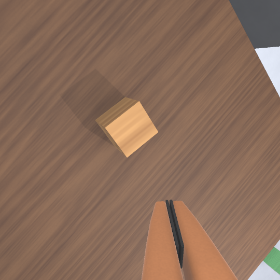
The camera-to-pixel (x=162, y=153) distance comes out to 10 in.
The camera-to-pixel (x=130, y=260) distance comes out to 11 in.
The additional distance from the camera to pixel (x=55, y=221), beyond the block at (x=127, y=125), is 1 in.
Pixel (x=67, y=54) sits 7 in from the camera.
